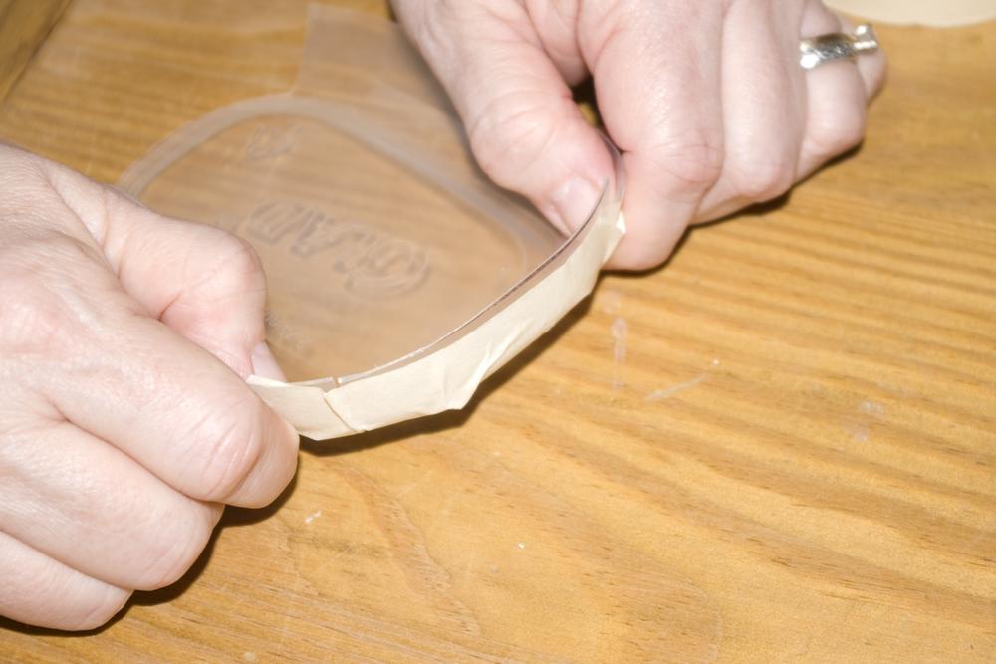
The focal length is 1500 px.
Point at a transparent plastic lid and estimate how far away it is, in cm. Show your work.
Pixel: (359, 207)
Edges: (207, 115), (514, 299)
Span in the image = sqrt((514 - 207)**2 + (299 - 115)**2) = 358 px
Physical span ~ 9.1 cm
Depth = focal length * physical span / span in the image = 1500 * 9.1 / 358 = 38.1 cm
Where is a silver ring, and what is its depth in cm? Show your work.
Pixel: (837, 46)
Edges: (799, 56), (877, 36)
Span in the image = sqrt((877 - 799)**2 + (56 - 36)**2) = 81 px
Physical span ~ 2.0 cm
Depth = focal length * physical span / span in the image = 1500 * 2.0 / 81 = 37.0 cm
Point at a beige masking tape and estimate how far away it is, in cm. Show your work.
Pixel: (449, 359)
Edges: (303, 434), (622, 234)
Span in the image = sqrt((622 - 303)**2 + (434 - 234)**2) = 377 px
Physical span ~ 7.6 cm
Depth = focal length * physical span / span in the image = 1500 * 7.6 / 377 = 30.2 cm
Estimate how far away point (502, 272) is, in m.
0.361
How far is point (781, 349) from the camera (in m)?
0.335
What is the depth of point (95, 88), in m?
0.407
